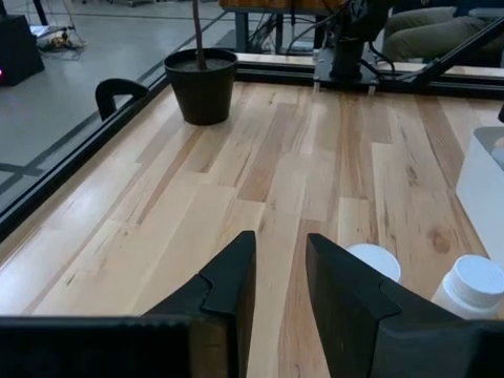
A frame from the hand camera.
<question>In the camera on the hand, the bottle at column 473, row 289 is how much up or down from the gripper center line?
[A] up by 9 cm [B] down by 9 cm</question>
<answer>B</answer>
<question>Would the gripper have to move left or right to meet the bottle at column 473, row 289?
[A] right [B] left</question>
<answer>A</answer>
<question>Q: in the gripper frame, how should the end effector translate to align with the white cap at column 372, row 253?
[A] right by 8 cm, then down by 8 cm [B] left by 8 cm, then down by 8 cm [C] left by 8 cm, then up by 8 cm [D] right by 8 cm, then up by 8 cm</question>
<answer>A</answer>
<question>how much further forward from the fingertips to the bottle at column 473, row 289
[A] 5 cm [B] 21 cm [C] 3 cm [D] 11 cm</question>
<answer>D</answer>
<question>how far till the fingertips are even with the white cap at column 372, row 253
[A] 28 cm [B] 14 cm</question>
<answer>B</answer>
